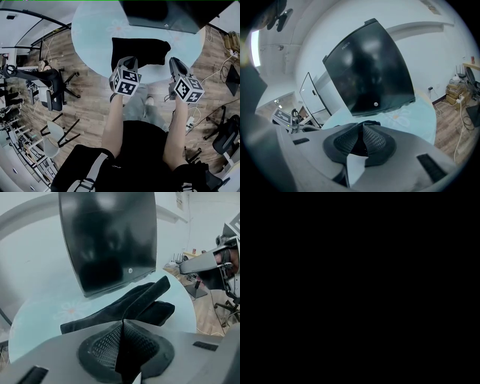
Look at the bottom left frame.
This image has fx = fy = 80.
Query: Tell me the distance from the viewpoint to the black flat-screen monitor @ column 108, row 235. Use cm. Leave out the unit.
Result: 22.4
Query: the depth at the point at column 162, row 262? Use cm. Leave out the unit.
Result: 152.7
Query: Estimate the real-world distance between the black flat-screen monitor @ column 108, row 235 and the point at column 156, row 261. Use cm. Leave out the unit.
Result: 30.3
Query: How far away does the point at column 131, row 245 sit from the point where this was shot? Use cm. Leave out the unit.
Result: 28.0
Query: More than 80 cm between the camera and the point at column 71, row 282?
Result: No
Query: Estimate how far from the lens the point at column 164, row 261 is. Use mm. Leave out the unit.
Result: 1557
